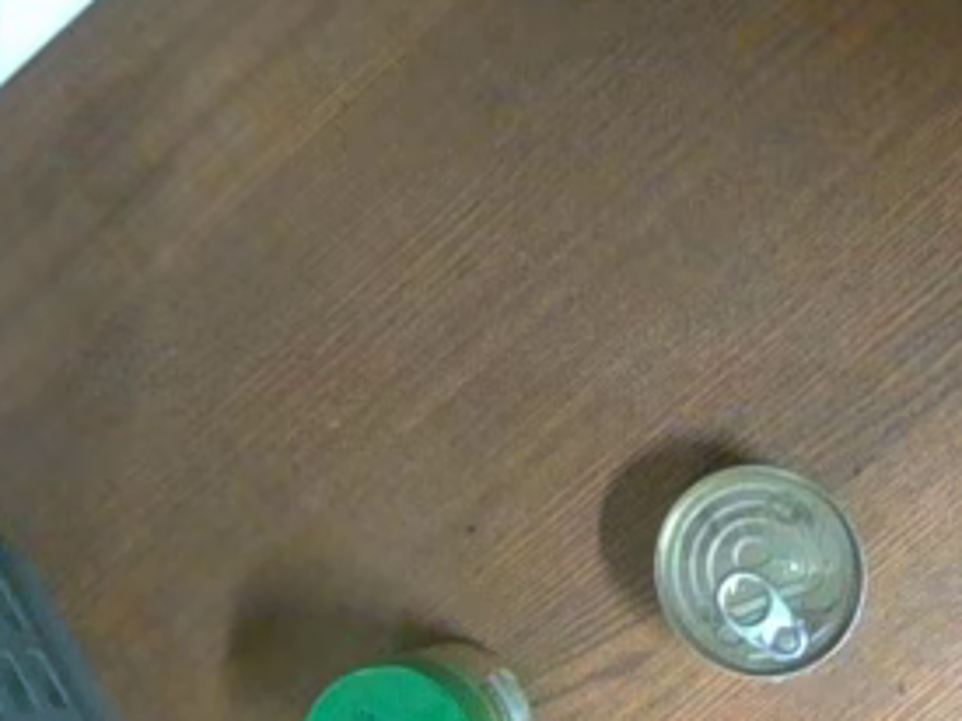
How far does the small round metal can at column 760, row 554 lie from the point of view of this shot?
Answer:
The depth is 41.7cm.
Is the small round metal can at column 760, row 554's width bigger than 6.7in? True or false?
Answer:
false
